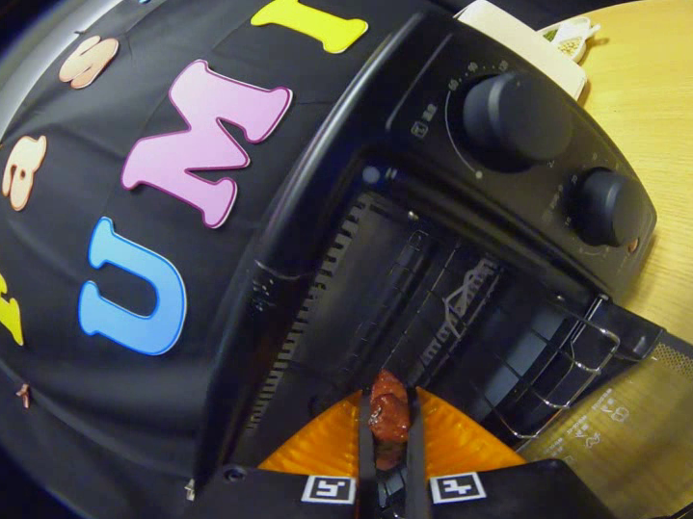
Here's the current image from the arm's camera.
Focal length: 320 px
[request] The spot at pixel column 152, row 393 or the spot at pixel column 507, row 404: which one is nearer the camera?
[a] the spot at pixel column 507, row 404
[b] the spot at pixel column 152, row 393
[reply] a
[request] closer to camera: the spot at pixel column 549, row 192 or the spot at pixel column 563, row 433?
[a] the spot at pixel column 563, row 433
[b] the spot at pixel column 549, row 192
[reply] b
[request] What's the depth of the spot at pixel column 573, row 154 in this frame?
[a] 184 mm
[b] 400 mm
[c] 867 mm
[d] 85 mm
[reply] d
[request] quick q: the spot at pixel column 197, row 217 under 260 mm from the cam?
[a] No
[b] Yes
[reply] a
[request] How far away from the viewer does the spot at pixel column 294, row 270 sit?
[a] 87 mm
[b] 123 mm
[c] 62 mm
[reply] a
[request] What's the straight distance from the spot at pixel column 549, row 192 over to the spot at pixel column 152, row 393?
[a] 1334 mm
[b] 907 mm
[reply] b
